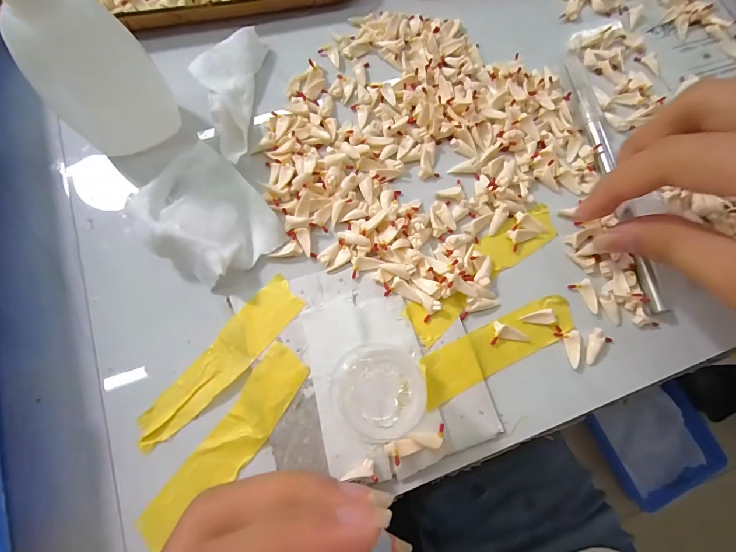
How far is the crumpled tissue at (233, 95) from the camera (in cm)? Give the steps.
Edge pixels: (206, 50), (246, 152)
Real size ≈ 5.6 cm
Size in the image = √((246 − 206)² + (152 − 50)²) = 110 px
Focal length ≈ 360 px
Depth = focal length × real size / size in the image = 360 × 5.6 / 110 = 18.3 cm
